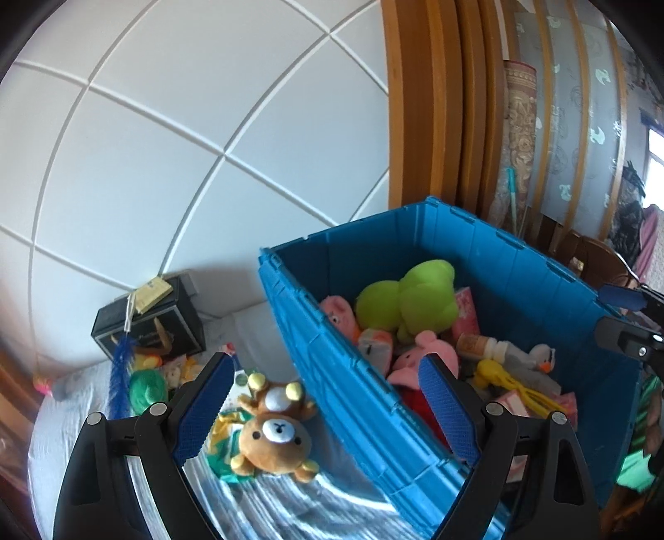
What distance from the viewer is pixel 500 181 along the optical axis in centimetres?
79.4

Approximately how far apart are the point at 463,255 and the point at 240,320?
1.967 feet

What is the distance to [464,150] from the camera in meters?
0.649

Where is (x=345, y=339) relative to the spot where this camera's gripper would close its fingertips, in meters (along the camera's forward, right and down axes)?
(0.109, 0.017, 0.018)

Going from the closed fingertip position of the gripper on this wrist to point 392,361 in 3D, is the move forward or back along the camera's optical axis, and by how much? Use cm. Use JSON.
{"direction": "forward", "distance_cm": 26.2}

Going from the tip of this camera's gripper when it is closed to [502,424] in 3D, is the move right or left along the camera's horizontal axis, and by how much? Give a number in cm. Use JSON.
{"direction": "right", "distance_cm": 5.5}

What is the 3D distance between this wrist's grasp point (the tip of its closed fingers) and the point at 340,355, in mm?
109

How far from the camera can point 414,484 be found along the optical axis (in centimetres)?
15.9

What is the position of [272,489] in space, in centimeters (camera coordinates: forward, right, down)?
(34.5, -10.1, 36.9)

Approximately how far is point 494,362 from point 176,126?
2.572 ft

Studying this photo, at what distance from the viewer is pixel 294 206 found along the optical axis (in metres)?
0.661

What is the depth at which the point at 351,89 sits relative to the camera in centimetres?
53.6

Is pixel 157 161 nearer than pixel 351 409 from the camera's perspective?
No

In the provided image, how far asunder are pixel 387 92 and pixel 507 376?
29.87 inches

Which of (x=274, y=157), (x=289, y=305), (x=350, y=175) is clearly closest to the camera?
(x=289, y=305)

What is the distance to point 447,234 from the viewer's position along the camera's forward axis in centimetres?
51.4

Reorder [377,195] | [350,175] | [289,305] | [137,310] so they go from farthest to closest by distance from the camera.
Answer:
[377,195] → [350,175] → [137,310] → [289,305]

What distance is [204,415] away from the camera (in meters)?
0.078

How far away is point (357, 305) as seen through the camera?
0.497 meters

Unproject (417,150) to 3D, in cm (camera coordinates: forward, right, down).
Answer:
(59.9, 24.3, -36.2)

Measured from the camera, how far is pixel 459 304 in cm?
46.6

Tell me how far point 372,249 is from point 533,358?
1.271 ft

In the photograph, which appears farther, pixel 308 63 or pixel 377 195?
pixel 377 195

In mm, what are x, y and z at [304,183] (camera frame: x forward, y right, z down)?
(638, -62, -265)

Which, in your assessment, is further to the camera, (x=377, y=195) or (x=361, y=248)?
(x=377, y=195)

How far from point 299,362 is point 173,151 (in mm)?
515

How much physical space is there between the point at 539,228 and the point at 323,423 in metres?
1.485
